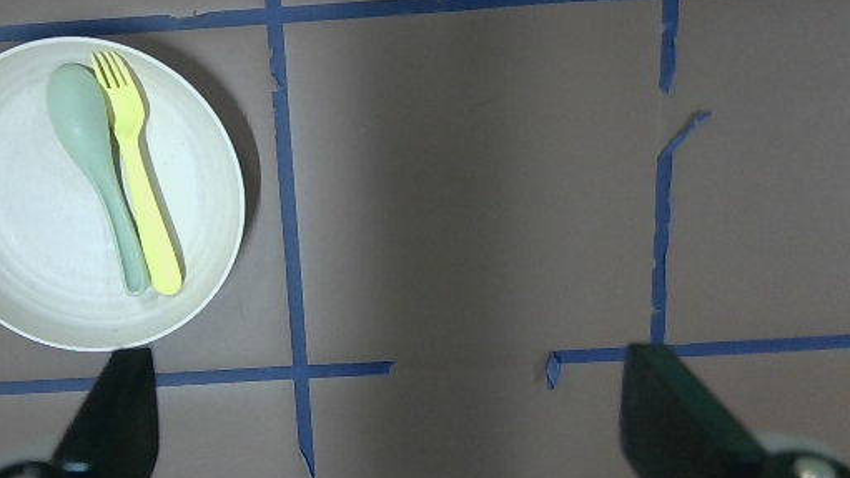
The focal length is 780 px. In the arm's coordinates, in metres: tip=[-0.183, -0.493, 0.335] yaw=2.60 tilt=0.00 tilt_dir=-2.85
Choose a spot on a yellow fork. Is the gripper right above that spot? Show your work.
Yellow fork: pixel (112, 70)
Where the gripper would land: (360, 128)
Gap right in the image ~ -0.150 m
Gap up in the image ~ 0.040 m
Image right, in the arm's axes = (cos(yaw), sin(yaw)) = (cos(2.60), sin(2.60)) = (-0.857, 0.516)
Image up, in the arm's axes = (-sin(yaw), cos(yaw)) = (-0.516, -0.857)
Move = gap right * image right + gap up * image up = -0.150 * (-0.857, 0.516) + 0.040 * (-0.516, -0.857) = (0.108, -0.112) m
Target = tip + move = (-0.183, -0.493) + (0.108, -0.112) = (-0.075, -0.605) m
Distance to move = sqrt(0.108**2 + (-0.112)**2) = 0.156 m
Lined up (within 0.02 m)? 0.156 >= 0.02, so no
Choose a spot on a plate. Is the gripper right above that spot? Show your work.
Plate: pixel (15, 219)
Where the gripper would land: (360, 128)
Gap right in the image ~ -0.226 m
Gap up in the image ~ -0.055 m
Image right, in the arm's axes = (cos(yaw), sin(yaw)) = (cos(2.60), sin(2.60)) = (-0.857, 0.516)
Image up, in the arm's axes = (-sin(yaw), cos(yaw)) = (-0.516, -0.857)
Move = gap right * image right + gap up * image up = -0.226 * (-0.857, 0.516) + (-0.055) * (-0.516, -0.857) = (0.222, -0.069) m
Target = tip + move = (-0.183, -0.493) + (0.222, -0.069) = (0.039, -0.562) m
Distance to move = sqrt(0.222**2 + (-0.069)**2) = 0.232 m
Lined up (within 0.02 m)? 0.232 >= 0.02, so no
